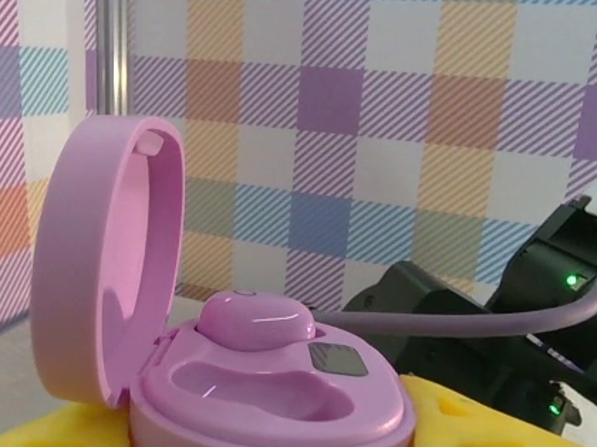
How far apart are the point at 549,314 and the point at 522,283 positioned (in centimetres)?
5.2

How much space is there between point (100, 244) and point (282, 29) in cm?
74.5

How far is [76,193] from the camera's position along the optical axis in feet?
0.20

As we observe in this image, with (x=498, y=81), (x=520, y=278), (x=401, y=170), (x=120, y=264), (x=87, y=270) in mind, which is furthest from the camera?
(x=401, y=170)

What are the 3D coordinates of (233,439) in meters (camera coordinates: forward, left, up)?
(0.061, 0.007, -0.024)

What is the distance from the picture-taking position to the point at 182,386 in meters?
0.07

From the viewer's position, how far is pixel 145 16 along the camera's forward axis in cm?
81.0

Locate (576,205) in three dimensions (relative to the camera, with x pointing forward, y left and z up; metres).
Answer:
(0.301, -0.146, 0.010)

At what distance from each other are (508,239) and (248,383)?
0.71 m

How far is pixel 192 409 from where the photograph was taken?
0.212ft

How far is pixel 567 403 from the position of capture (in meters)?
0.27

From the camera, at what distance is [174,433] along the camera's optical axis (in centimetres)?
6.3

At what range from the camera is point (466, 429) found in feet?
0.24

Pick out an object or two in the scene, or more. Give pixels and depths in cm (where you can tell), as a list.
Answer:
- seated purple earbud (255,318): 8.8 cm
- open purple charging case (269,412)

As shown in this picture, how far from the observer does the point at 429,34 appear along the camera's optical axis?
27.59 inches

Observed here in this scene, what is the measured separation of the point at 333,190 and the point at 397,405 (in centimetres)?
72.1

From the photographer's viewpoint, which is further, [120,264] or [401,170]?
[401,170]

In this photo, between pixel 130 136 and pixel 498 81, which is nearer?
pixel 130 136
